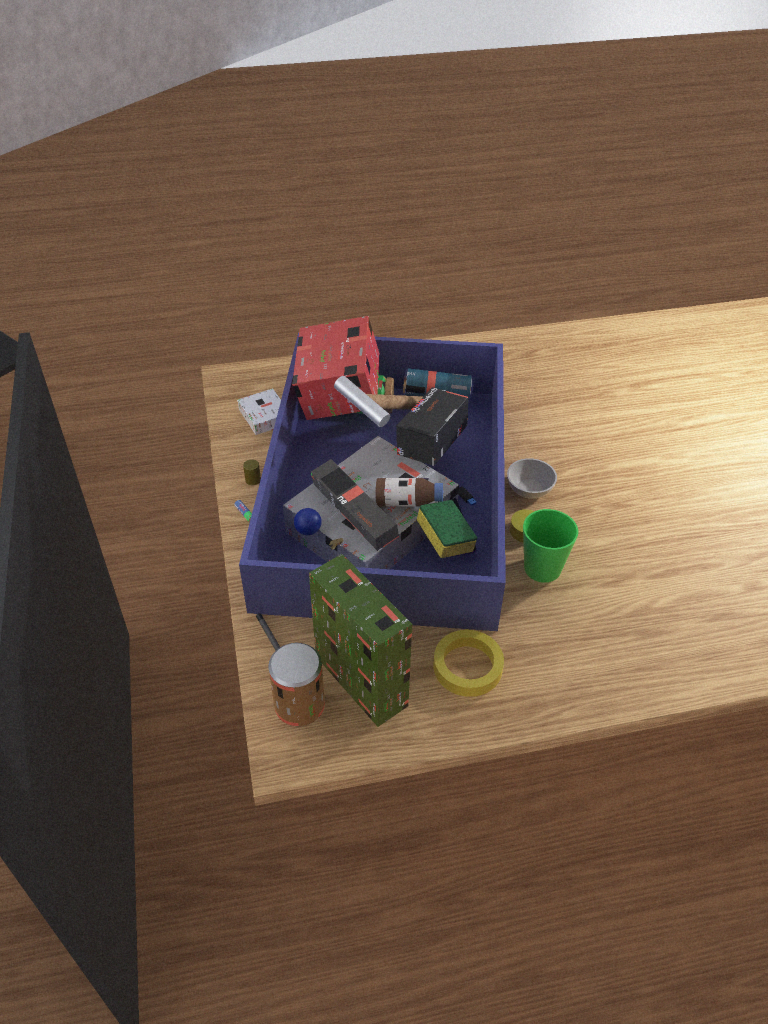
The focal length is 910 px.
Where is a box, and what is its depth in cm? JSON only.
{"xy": [355, 505], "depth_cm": 147.3}
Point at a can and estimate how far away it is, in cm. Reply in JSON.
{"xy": [297, 684], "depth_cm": 123.6}
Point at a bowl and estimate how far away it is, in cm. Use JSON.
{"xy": [531, 478], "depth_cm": 166.6}
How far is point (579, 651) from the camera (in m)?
1.408
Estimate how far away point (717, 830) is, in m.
2.117
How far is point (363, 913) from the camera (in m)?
1.981
